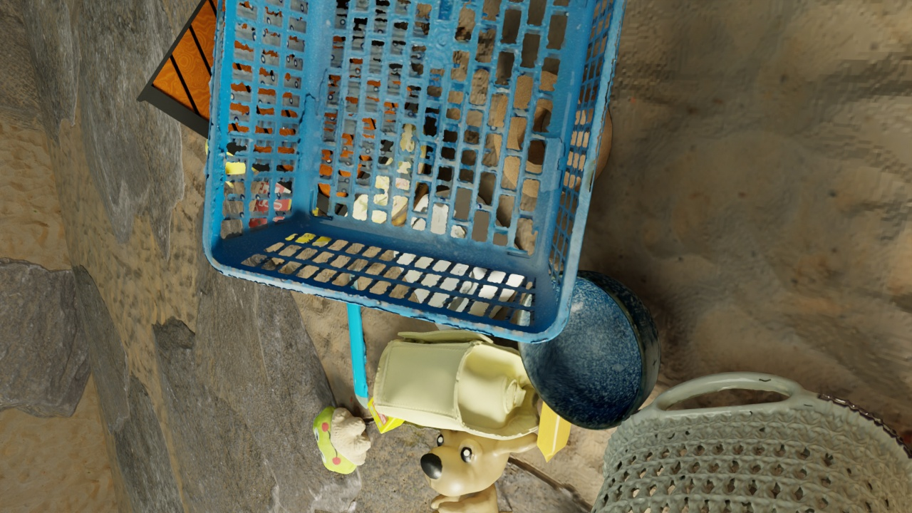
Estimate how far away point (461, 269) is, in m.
0.526
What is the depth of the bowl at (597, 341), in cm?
47.6
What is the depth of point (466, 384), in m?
0.537
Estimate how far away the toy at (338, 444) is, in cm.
85.2
